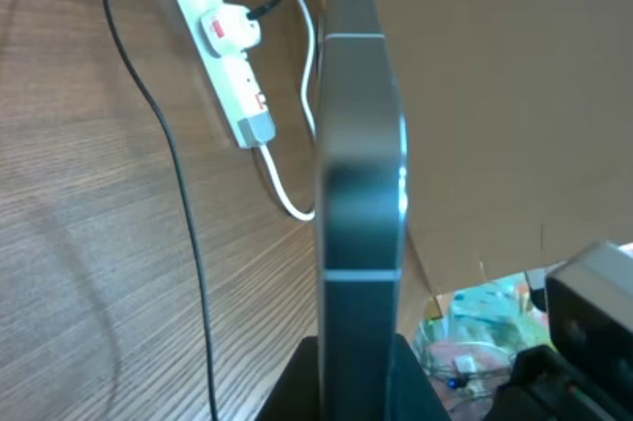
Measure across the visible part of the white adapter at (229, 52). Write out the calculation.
Real size ≈ 6.3 cm
Edge pixels: (204, 63), (258, 40)
Size in the image = √((258 − 204)² + (63 − 40)²) = 59 px
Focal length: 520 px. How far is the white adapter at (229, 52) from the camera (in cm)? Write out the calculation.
Depth = focal length × real size ÷ size in the image = 520 × 6.3 ÷ 59 = 55.5 cm
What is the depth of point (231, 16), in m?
0.52
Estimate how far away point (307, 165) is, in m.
0.70
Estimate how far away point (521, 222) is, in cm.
92.9
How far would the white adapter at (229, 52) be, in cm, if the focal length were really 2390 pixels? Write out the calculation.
Depth = focal length × real size ÷ size in the image = 2390 × 6.3 ÷ 59 = 255.2 cm
